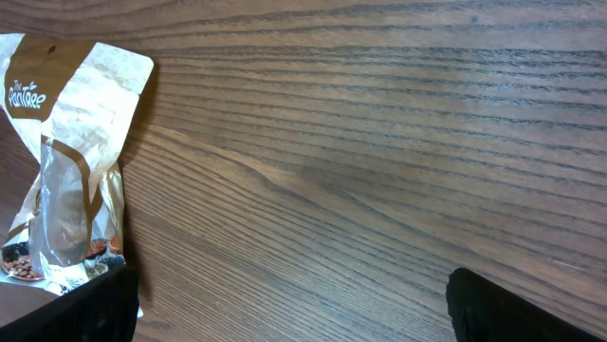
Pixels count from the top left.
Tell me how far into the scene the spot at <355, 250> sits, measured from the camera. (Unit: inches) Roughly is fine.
about 7 in
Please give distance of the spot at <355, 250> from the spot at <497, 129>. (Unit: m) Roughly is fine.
about 0.10 m
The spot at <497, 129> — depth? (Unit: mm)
about 149 mm
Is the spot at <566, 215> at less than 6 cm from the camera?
no
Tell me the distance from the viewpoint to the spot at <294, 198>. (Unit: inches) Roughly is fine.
about 8 in
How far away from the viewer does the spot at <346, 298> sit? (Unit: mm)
about 194 mm
